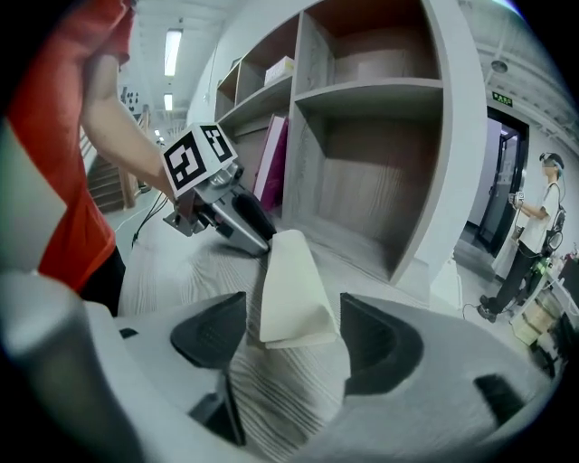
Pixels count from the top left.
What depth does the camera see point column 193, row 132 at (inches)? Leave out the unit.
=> 4.3
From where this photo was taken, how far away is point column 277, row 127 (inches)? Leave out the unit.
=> 9.5
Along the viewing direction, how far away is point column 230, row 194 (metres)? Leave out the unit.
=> 0.187
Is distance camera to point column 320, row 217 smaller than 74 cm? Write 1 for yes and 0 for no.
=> 1
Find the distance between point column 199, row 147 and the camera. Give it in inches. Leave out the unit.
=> 4.6
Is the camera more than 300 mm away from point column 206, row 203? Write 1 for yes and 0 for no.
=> 0
